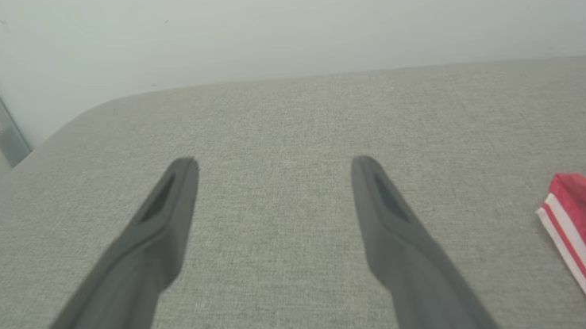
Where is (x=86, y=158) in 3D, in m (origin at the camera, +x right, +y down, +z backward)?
(-0.202, -0.006, -0.375)

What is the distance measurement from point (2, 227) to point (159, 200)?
31.0cm

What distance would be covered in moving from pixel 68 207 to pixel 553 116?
15.75 inches

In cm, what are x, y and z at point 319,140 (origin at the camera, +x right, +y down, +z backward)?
(2.3, -2.1, -32.8)

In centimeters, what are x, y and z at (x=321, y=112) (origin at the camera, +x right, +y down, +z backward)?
(2.7, -5.1, -37.2)

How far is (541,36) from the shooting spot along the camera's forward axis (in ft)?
1.826

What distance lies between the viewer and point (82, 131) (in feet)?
1.445

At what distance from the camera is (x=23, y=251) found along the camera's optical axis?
28.1 cm

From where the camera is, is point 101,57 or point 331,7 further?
point 101,57

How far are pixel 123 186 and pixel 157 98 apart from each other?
18.6cm

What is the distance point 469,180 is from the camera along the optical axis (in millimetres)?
261

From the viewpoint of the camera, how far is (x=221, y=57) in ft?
2.144

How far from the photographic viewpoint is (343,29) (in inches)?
23.35

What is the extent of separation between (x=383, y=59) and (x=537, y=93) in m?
0.300

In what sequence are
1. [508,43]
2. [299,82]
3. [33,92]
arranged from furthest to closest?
[33,92]
[508,43]
[299,82]

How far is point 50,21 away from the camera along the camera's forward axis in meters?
0.654

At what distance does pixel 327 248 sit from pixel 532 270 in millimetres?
110

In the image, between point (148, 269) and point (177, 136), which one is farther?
point (177, 136)

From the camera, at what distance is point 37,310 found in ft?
0.774

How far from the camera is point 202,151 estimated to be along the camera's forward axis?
34.2cm

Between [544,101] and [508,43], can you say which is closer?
[544,101]

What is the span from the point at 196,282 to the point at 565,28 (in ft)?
2.013

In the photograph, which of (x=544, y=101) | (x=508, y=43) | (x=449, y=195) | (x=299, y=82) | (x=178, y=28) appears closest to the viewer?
(x=449, y=195)
